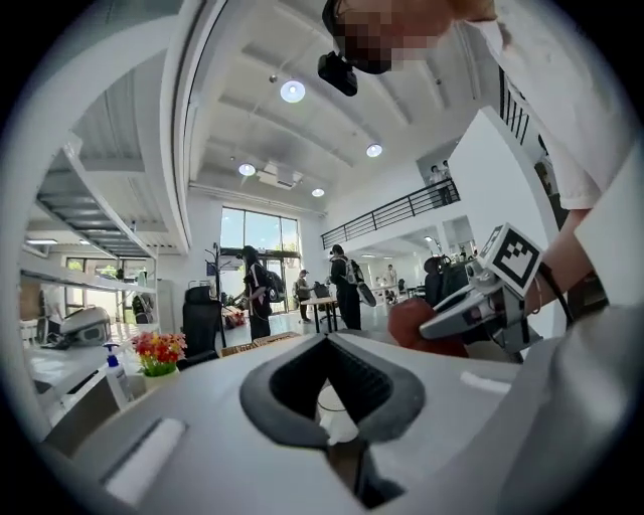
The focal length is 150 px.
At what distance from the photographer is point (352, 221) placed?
19.679 feet

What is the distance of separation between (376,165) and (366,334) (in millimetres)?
6250

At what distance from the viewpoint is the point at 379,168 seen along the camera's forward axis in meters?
5.072

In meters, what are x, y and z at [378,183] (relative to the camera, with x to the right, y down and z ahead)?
(2.085, -2.820, 5.143)

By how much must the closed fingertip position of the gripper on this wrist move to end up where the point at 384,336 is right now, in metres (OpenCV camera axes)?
(0.312, 0.352, 0.593)

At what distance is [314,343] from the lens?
9.1 cm

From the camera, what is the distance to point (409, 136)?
12.977 feet

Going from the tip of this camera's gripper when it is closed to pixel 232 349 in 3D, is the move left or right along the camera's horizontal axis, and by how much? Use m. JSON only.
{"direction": "left", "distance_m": 0.340}

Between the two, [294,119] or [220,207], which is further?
[220,207]

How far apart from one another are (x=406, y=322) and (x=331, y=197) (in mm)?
7414

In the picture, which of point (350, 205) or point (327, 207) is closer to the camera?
point (350, 205)

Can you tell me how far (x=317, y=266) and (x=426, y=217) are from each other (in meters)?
4.669

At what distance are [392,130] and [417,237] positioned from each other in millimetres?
3818

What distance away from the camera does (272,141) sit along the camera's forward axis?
4.039 m

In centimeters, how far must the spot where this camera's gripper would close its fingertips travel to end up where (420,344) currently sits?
16.2

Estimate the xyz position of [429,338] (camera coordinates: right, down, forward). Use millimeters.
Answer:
(144, 109, 167)

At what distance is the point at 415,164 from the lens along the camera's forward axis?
13.418 feet

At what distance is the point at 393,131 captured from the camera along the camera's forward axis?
3.960 m

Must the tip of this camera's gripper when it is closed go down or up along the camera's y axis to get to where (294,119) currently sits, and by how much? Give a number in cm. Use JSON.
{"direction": "up", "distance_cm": 420.3}

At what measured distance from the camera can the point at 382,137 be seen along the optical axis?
423.1 centimetres

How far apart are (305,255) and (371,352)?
6525 mm

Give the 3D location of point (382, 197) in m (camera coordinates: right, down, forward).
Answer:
(2.157, -2.209, 5.045)

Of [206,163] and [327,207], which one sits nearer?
[206,163]

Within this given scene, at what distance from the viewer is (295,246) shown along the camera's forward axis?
6.632m

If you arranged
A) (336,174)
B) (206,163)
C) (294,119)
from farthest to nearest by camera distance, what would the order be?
(336,174)
(206,163)
(294,119)

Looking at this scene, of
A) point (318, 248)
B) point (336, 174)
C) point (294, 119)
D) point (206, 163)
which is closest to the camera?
point (294, 119)

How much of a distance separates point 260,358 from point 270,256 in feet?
20.181
